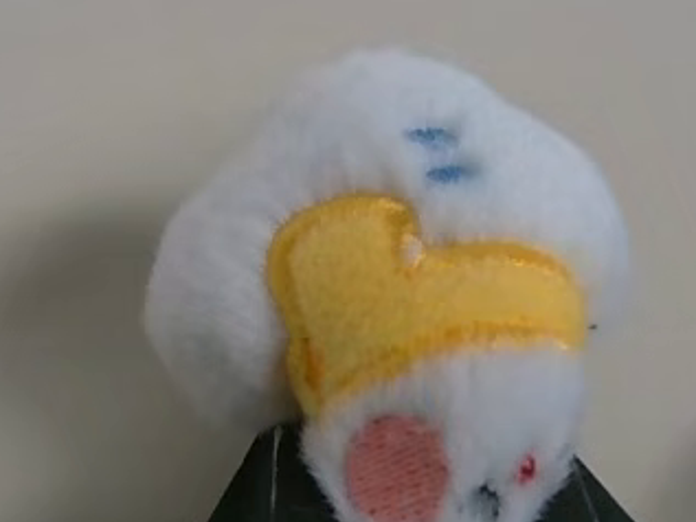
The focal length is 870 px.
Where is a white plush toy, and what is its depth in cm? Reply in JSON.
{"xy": [396, 277], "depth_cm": 7.1}
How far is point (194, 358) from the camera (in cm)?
8.4
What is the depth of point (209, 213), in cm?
8.4
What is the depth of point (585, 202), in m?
0.081
